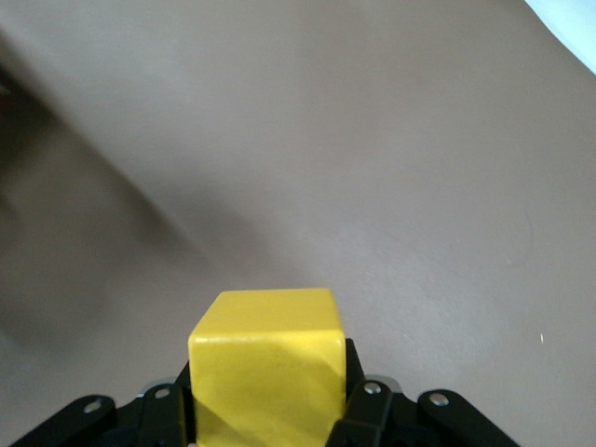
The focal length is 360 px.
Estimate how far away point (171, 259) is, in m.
0.317
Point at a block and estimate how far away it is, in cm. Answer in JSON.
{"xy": [267, 348], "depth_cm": 11.4}
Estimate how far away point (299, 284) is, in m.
0.319
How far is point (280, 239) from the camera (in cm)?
31.8
